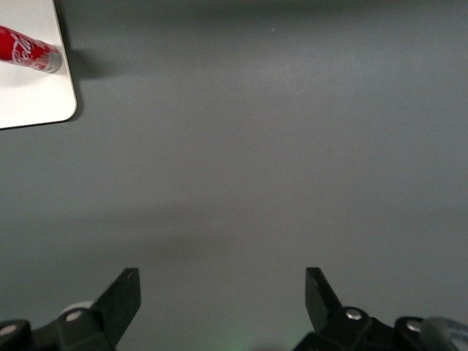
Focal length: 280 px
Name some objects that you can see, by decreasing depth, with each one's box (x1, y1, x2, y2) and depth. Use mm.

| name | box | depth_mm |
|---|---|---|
| white board | [0, 0, 77, 129] | 540 |
| red soda can | [0, 26, 61, 73] | 425 |

